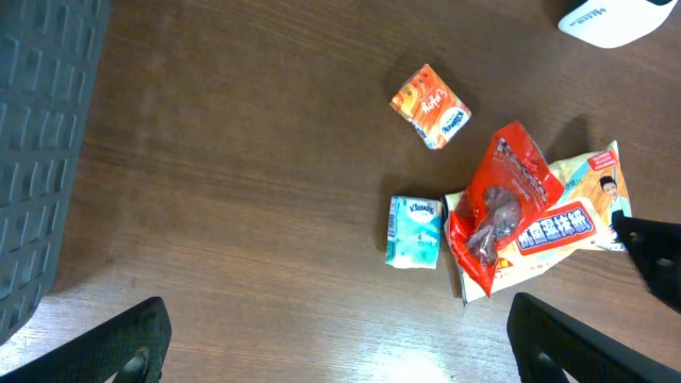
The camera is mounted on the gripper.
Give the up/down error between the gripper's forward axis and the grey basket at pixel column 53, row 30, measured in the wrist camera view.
2.7 in up
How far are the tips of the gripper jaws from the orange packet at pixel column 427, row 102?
12.0 in
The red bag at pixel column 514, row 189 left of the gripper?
No
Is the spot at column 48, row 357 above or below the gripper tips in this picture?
Below
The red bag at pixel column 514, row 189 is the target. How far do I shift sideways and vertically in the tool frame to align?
6.9 in right, 3.1 in down
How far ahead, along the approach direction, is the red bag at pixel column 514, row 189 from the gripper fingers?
9.7 in
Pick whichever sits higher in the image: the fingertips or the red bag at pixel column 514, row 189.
The red bag at pixel column 514, row 189
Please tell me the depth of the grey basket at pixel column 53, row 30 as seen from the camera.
9.3 in
